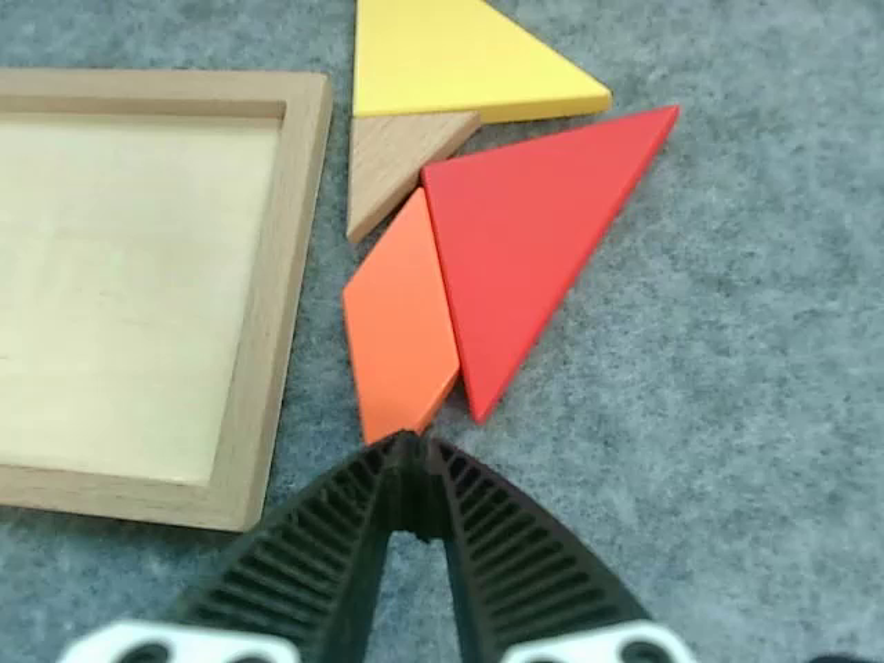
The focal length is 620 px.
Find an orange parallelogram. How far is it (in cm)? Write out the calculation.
Pixel: (402, 325)
Endpoints: (345, 324), (448, 305)
Size in the image = √((448 − 345)² + (324 − 305)²) = 105 px
Actual size ≈ 2.5 cm
Distance from the camera = focal length × actual size / size in the image = 620 × 2.5 / 105 = 14.8 cm
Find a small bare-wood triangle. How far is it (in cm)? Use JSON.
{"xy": [388, 158], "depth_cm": 16.2}
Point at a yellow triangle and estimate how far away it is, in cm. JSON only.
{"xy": [456, 57], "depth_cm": 16.9}
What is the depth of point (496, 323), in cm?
14.4
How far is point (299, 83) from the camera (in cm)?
17.0
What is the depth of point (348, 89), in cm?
17.8
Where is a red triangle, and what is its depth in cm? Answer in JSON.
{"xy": [525, 235], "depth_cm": 15.0}
